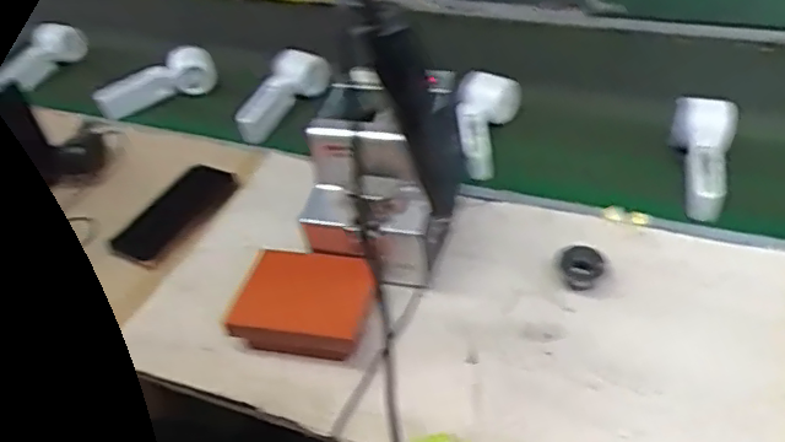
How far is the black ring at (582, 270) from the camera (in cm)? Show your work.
Endpoints: (559, 267), (605, 267)
Real size ≈ 4.5 cm
Apparent size = 605 - 559 = 46 px
Focal length ≈ 720 px
Distance = focal length × real size / apparent size = 720 × 4.5 / 46 = 70.4 cm
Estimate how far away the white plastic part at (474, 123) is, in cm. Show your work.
Endpoints: (497, 74), (471, 179)
Real size ≈ 13.6 cm
Apparent size = √((497 - 471)² + (179 - 74)²) = 108 px
Distance = focal length × real size / apparent size = 720 × 13.6 / 108 = 90.7 cm
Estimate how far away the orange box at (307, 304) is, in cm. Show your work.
Endpoints: (231, 305), (371, 304)
Real size ≈ 13.8 cm
Apparent size = √((371 - 231)² + (305 - 304)²) = 140 px
Distance = focal length × real size / apparent size = 720 × 13.8 / 140 = 71.0 cm
